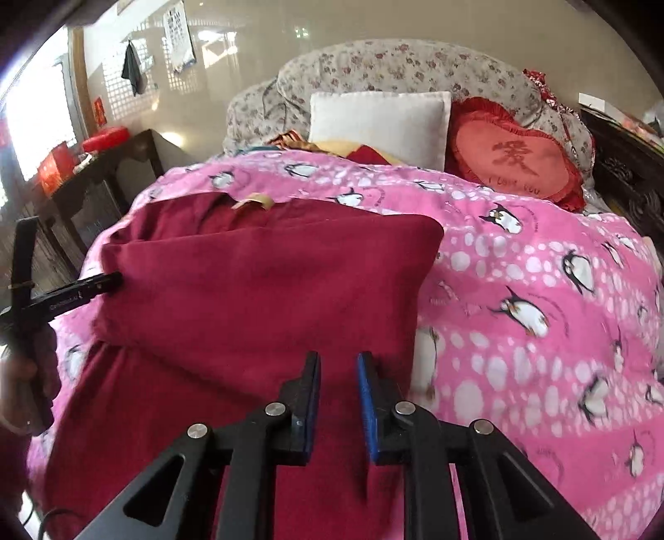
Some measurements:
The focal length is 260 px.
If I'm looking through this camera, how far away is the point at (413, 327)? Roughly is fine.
About 0.14 meters.
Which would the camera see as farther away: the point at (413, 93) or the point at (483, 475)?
The point at (413, 93) is the more distant one.
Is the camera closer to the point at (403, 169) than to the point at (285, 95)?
Yes.
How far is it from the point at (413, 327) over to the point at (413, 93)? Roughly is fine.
roughly 0.74 meters
